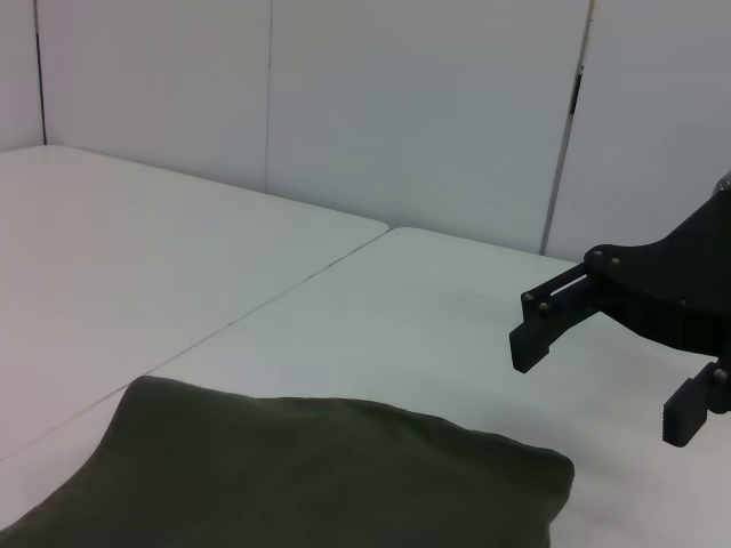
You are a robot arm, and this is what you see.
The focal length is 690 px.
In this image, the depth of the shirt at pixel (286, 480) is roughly 38.5 centimetres.
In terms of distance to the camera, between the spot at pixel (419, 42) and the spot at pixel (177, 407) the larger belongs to the spot at pixel (419, 42).
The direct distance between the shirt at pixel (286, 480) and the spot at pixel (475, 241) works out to 50.4 centimetres.
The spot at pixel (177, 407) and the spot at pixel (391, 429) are 13.5 centimetres apart.
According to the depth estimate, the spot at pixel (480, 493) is 38.3 centimetres from the camera.
